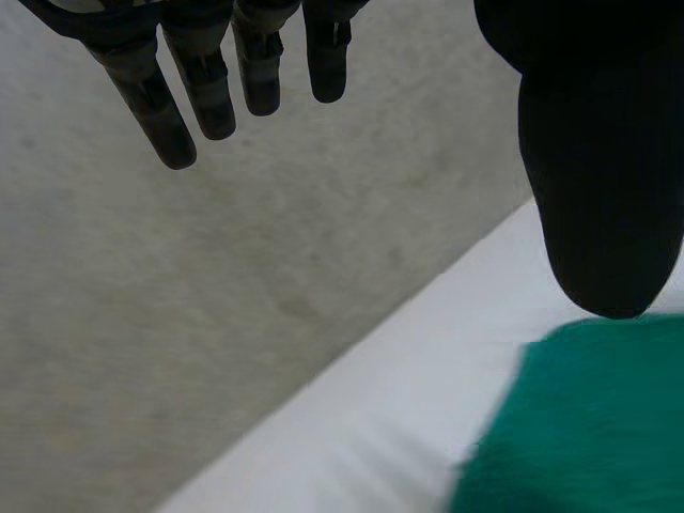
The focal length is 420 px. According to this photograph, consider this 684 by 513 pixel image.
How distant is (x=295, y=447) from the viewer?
0.493 meters

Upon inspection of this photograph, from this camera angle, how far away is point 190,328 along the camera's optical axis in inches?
23.08

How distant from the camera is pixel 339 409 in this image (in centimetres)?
50.9

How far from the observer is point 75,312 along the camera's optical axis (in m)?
0.541

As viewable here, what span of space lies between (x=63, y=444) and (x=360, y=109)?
25.34 inches

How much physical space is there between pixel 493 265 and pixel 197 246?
430 millimetres

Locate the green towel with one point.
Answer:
[577, 428]

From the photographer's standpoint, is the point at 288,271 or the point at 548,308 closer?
the point at 548,308

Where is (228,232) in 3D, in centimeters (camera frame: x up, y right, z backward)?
(4.1, -16.8, -61.5)

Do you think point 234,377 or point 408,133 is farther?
point 408,133

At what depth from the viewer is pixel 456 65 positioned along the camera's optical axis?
77.9 centimetres

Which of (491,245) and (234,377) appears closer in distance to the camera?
(234,377)

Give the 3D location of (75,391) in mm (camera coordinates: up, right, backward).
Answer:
(-169, -343, -533)

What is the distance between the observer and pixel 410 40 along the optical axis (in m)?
0.751

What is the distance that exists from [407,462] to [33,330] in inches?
19.10

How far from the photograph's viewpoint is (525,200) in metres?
0.805

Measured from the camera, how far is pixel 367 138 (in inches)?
27.69

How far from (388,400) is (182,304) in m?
0.318
